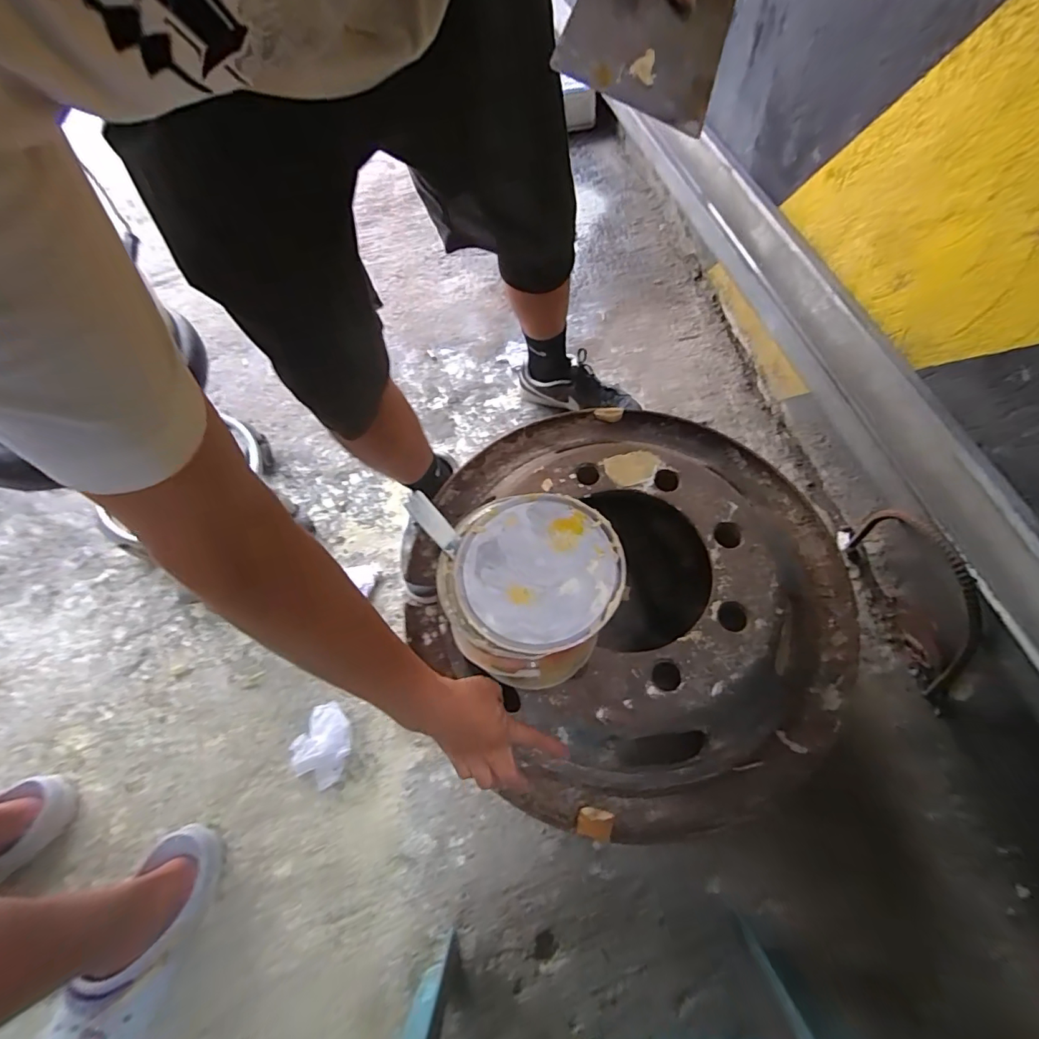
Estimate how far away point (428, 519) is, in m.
0.449
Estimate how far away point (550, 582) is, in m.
0.432
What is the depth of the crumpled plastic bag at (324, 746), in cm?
78.1
